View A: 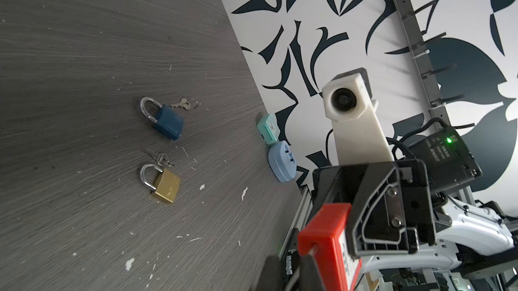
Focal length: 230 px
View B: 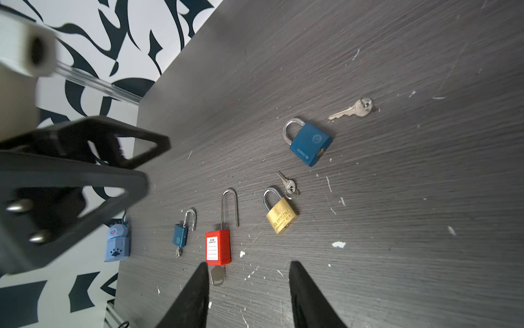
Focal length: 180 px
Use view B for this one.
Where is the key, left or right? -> right
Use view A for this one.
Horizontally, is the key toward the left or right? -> left
